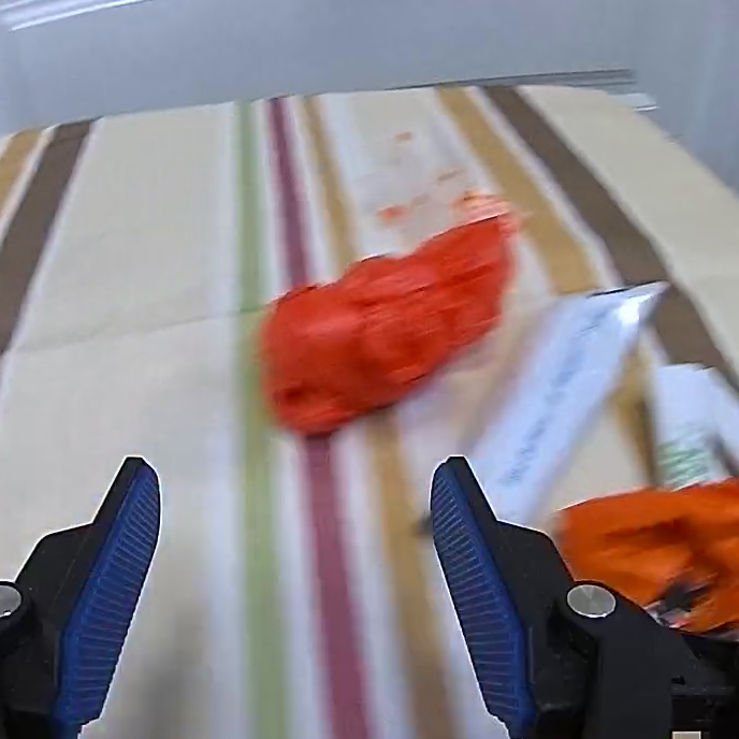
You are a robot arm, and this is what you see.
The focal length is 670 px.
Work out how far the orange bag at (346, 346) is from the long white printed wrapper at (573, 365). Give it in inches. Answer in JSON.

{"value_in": 3}

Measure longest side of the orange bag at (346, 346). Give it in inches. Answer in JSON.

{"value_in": 4}

